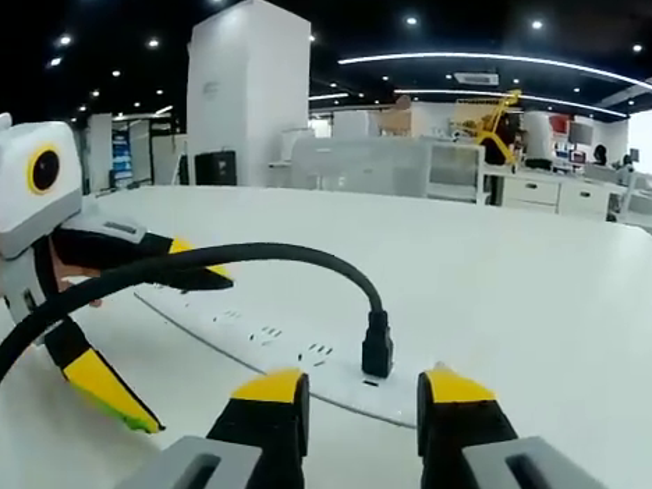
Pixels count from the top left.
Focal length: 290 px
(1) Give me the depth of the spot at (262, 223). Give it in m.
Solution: About 0.517 metres.
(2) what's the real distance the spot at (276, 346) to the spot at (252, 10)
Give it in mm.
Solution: About 3066 millimetres.
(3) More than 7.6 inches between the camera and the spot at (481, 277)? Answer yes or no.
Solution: Yes.
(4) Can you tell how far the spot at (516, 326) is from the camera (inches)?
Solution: About 7.6 inches.
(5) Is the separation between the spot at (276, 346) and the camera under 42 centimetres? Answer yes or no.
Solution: Yes.
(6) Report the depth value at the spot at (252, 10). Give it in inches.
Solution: About 83.0 inches.
